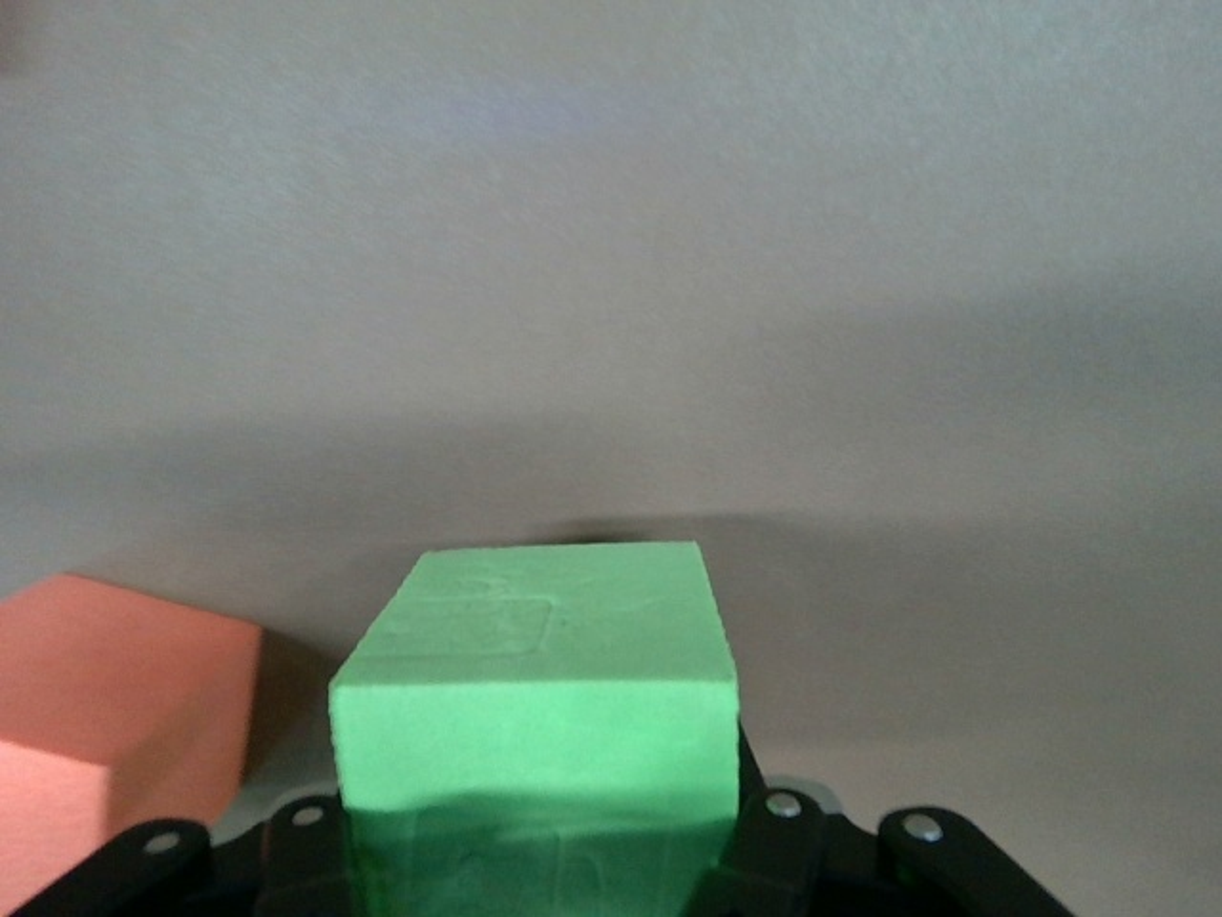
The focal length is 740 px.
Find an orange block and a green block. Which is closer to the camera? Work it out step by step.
Orange block: at (125, 686), depth ≈ 16.7 cm
Green block: at (537, 702), depth ≈ 10.0 cm
Compare the depths: 10.0 < 16.7
Answer: green block
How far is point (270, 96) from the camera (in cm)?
17.0
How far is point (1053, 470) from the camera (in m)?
0.18
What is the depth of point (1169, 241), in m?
0.17
